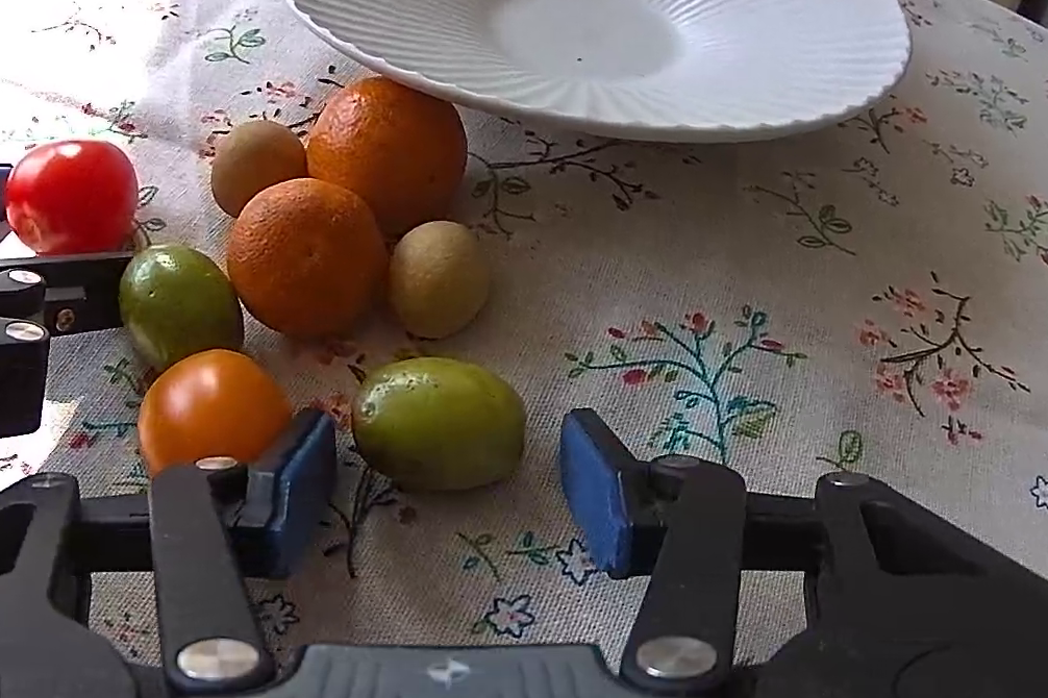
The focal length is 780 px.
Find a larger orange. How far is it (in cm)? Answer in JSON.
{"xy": [388, 154], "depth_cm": 18.3}
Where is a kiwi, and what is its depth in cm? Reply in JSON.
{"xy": [257, 165], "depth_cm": 19.4}
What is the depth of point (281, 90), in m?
0.240
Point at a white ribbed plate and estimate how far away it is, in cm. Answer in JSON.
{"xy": [594, 3], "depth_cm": 27.4}
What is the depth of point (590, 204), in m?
0.208
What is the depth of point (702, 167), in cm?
21.9
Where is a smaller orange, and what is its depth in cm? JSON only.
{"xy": [307, 256], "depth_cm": 16.9}
